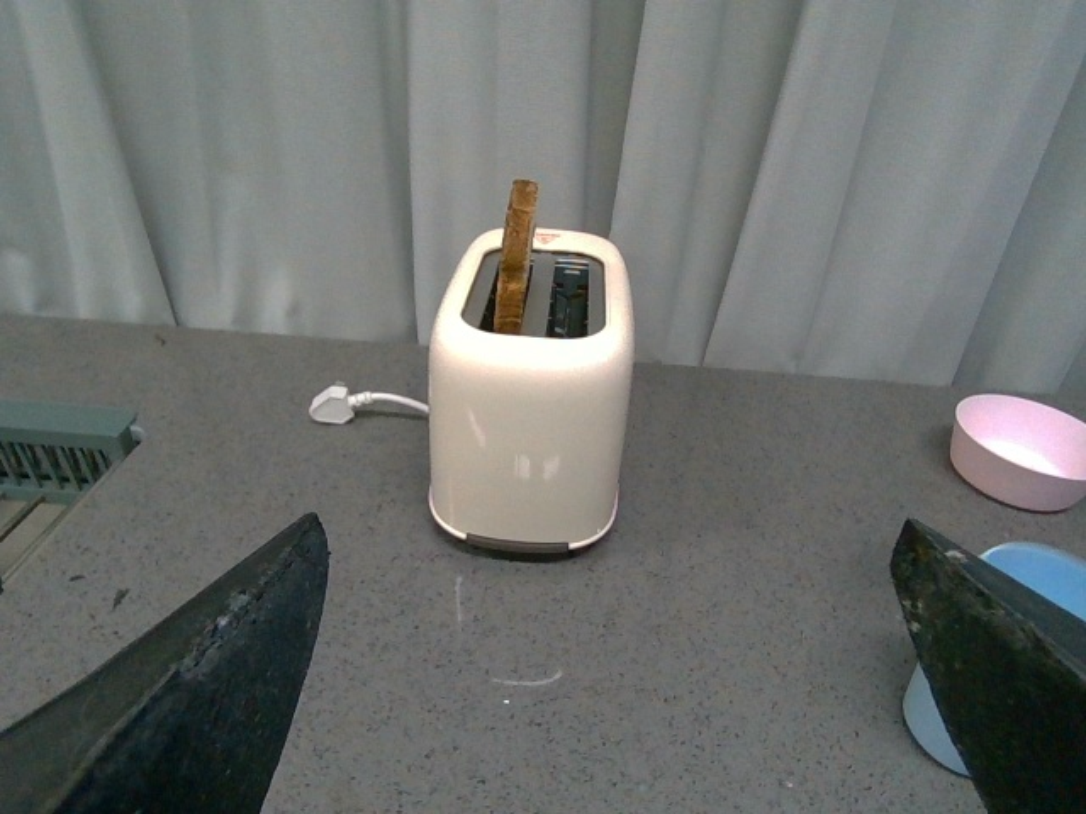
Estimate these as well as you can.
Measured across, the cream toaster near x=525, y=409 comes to 121 millimeters.
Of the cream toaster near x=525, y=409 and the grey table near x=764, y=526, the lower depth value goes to the cream toaster.
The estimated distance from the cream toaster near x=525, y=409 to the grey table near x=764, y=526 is 232 millimeters.
